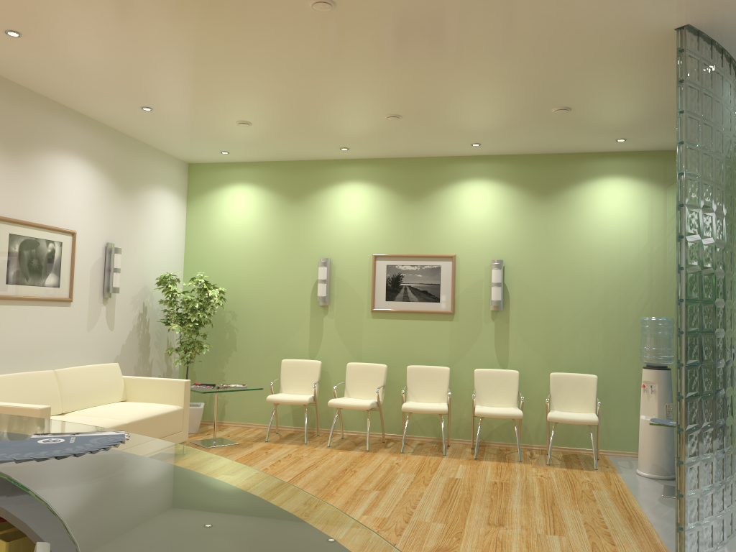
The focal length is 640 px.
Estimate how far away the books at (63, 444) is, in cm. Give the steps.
Opposite edges: (0, 446), (125, 440)
Real size ≈ 29.1 cm
Size in pixels = √((125 - 0)² + (446 - 440)²) = 125 px
Distance = focal length · real size / size in pixels = 640 · 29.1 / 125 = 149.0 cm
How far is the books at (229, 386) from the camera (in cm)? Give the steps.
Opposite edges: (216, 386), (247, 386)
Real size ≈ 33.5 cm
Size in pixels = 247 - 216 = 31 px
Distance = focal length · real size / size in pixels = 640 · 33.5 / 31 = 691.6 cm
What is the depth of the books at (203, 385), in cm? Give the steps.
Opposite edges: (192, 385), (215, 386)
Real size ≈ 25.6 cm
Size in pixels = √((215 - 192)² + (386 - 385)²) = 23 px
Distance = focal length · real size / size in pixels = 640 · 25.6 / 23 = 712.3 cm
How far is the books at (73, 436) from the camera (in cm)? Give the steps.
Opposite edges: (31, 436), (129, 436)
Real size ≈ 23.2 cm
Size in pixels = 129 - 31 = 98 px
Distance = focal length · real size / size in pixels = 640 · 23.2 / 98 = 151.5 cm
